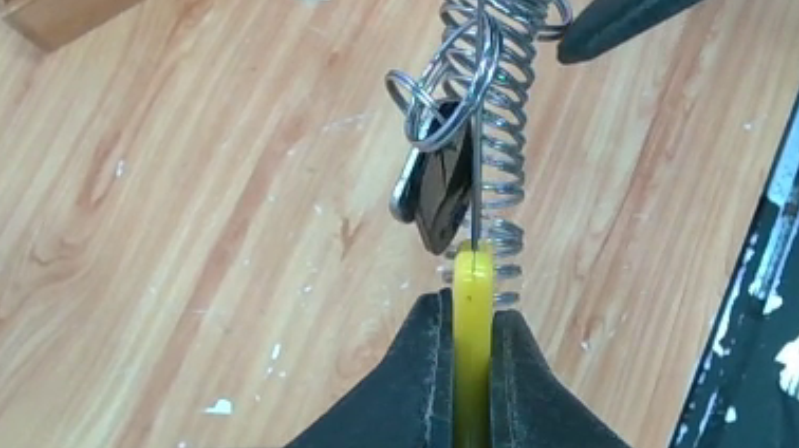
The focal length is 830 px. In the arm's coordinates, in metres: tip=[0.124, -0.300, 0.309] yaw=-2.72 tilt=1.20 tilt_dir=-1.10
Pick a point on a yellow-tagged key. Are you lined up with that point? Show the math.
Yellow-tagged key: pixel (474, 269)
Spot straight below the gripper: (471, 321)
Offset right in the picture ≈ 0.004 m
Offset up in the picture ≈ 0.002 m
Picture right, in the arm's axes = (cos(yaw), sin(yaw)) = (cos(-2.72), sin(-2.72)) = (-0.912, -0.409)
Picture up, in the arm's axes = (-sin(yaw), cos(yaw)) = (0.409, -0.912)
Move = offset right * picture right + offset up * picture up = 0.004 * (-0.912, -0.409) + 0.002 * (0.409, -0.912) = (-0.003, -0.003) m
Goal = tip + move = (0.124, -0.300) + (-0.003, -0.003) = (0.121, -0.303) m
Distance to move = sqrt((-0.003)^2 + (-0.003)^2) = 0.004 m
Lined up (within 0.02 m)? 0.004 < 0.02, so yes
